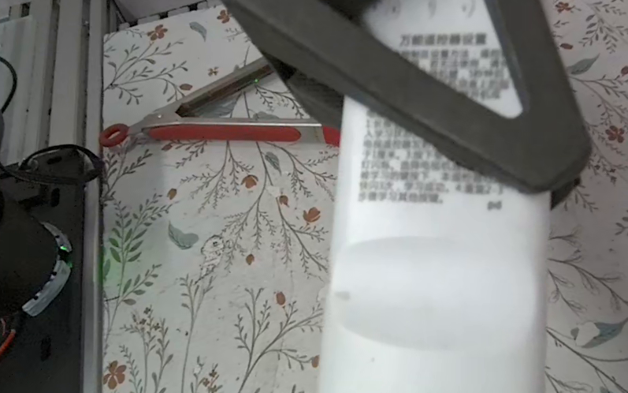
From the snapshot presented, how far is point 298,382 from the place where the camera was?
0.310 metres

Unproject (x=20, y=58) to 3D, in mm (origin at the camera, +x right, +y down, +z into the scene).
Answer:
(-258, -116, 533)

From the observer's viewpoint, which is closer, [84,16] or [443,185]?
[443,185]

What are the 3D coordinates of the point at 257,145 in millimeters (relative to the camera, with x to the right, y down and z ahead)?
(-39, -36, 418)

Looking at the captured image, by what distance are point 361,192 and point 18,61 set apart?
1.663 feet

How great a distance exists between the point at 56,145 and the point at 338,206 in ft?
1.297

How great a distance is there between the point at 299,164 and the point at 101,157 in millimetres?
158

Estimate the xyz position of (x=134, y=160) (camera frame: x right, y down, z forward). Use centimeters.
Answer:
(-13.2, -2.5, 43.5)

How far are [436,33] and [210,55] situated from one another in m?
0.390

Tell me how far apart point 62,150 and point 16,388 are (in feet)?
0.558

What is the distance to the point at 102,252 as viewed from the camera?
39.3 centimetres

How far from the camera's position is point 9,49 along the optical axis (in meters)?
0.544

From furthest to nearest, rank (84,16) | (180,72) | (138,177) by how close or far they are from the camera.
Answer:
(84,16)
(180,72)
(138,177)

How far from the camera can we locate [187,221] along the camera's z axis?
1.284 ft

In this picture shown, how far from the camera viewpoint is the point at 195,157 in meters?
0.424

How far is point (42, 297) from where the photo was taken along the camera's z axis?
35.9cm

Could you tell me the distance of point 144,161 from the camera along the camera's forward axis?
1.416 feet

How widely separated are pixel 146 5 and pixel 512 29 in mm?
566

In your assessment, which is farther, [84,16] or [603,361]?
[84,16]

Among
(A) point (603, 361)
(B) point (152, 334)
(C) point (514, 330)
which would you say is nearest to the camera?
(C) point (514, 330)

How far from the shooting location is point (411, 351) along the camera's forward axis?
10.5 cm

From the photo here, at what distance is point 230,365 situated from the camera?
32.5 cm
